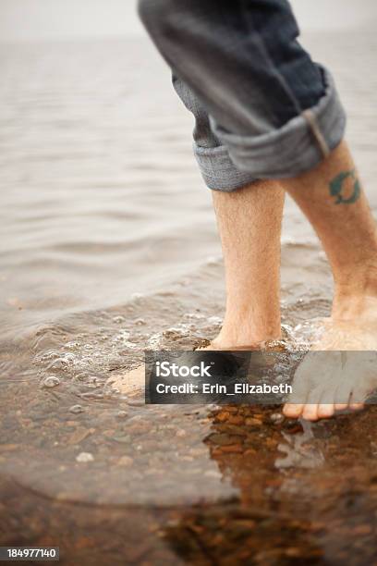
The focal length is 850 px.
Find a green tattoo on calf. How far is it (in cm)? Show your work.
Pixel: (340, 186)
Edge pixels: (343, 203), (346, 171)
Size in the image = √((346 - 343)² + (203 - 171)²) = 32 px
Physical size ≈ 4.7 cm
Depth = focal length · physical size / size in the image = 850 · 4.7 / 32 = 124.8 cm
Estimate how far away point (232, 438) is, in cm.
131.2
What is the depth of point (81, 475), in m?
1.239
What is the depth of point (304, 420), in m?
1.341
